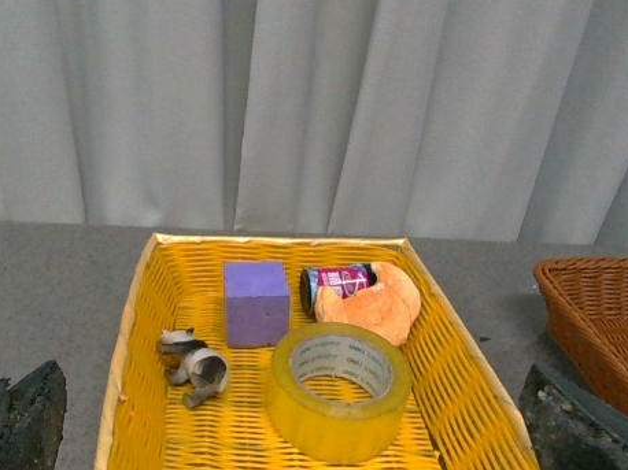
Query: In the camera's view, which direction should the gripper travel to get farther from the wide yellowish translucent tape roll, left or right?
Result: Left
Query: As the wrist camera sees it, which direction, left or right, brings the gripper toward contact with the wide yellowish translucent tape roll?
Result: Right
